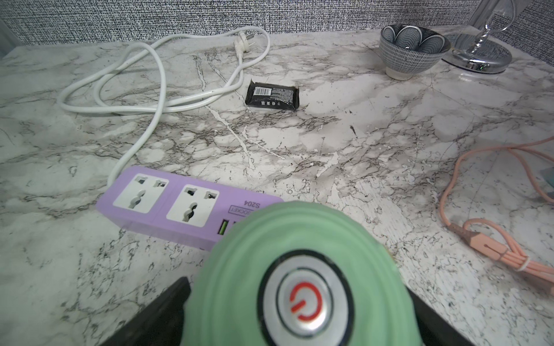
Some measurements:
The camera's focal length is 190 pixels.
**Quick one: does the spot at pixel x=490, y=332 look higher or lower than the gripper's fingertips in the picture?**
lower

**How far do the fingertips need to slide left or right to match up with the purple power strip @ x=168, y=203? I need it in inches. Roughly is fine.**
left by 4 in

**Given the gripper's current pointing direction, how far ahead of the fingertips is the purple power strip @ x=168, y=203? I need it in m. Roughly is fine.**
0.07 m

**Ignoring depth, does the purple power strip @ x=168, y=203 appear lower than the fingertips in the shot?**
no

